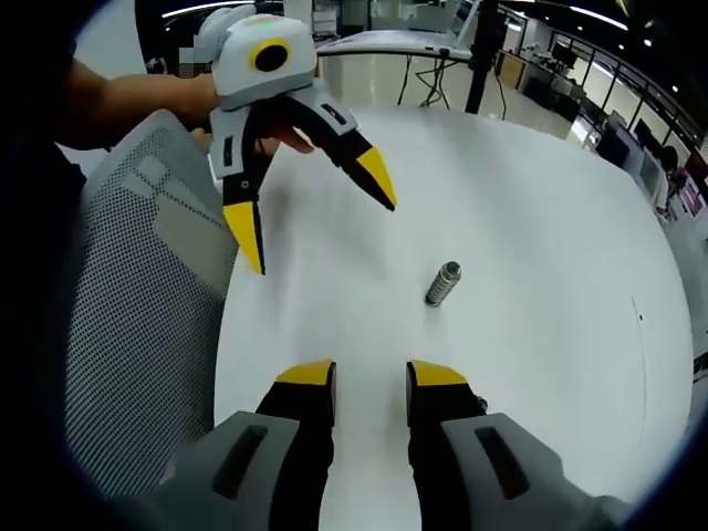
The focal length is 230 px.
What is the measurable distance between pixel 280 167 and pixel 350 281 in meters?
0.210

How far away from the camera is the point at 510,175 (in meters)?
0.293

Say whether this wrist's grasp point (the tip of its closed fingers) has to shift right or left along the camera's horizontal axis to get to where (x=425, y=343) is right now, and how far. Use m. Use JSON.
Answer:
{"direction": "right", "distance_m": 0.047}

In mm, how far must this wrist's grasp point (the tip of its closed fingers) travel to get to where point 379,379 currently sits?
50

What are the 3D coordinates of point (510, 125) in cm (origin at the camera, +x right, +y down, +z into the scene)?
(33.8, -31.3, 39.1)

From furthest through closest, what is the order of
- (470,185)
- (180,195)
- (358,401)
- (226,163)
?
(470,185) → (180,195) → (358,401) → (226,163)

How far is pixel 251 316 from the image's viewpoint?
0.636 feet

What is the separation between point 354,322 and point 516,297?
0.160m

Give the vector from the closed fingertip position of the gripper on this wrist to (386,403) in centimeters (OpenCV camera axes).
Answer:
(1.4, 4.6, 3.0)

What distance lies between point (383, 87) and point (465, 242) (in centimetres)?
284.5

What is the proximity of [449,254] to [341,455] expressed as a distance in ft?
0.672

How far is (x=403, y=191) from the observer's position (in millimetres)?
268

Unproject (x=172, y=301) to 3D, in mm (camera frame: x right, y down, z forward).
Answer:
(-188, 39, 173)

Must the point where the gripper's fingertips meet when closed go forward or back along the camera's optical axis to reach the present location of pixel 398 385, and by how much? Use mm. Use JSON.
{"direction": "forward", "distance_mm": 37}

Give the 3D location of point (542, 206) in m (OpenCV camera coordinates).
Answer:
(0.262, -0.082, 0.262)

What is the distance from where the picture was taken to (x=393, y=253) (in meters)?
0.224

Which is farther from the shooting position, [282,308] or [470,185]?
[470,185]

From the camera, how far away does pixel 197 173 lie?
198 millimetres

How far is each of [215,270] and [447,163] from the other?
1.103ft

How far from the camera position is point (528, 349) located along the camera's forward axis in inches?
6.61

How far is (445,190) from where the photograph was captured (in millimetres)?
270

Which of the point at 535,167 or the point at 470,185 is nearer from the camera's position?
the point at 470,185

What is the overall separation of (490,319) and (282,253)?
0.687ft

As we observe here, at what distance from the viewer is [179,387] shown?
15.1 centimetres

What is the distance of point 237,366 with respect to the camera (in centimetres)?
17.0

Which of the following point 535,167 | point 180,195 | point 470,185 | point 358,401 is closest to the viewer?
point 358,401

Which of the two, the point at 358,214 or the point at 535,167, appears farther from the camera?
the point at 535,167
